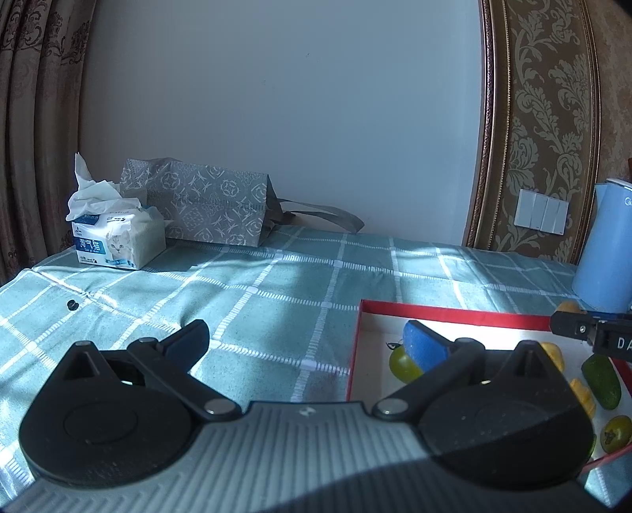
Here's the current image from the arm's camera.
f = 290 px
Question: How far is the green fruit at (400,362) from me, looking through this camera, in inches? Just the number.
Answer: 8.3

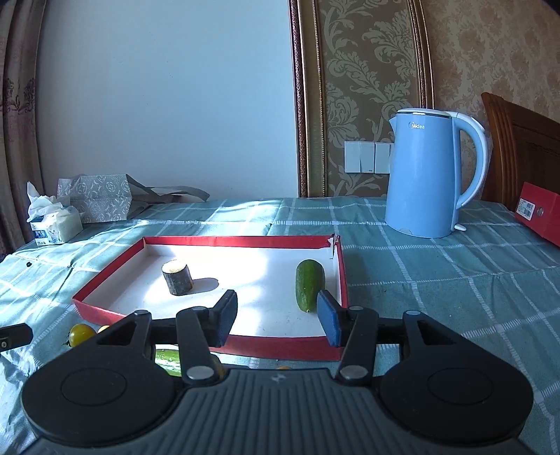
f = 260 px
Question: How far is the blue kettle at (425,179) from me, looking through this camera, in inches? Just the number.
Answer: 15.7

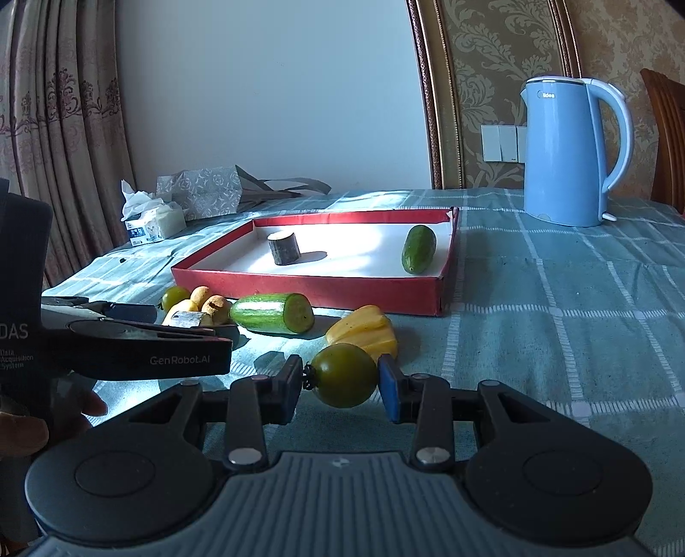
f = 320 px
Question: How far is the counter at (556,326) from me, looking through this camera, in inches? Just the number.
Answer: 8.1

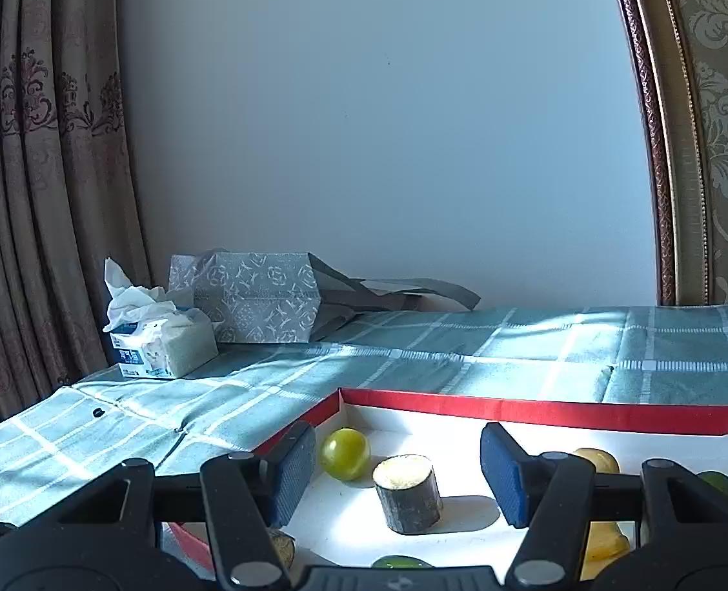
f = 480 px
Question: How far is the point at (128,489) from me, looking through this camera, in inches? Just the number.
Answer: 3.0

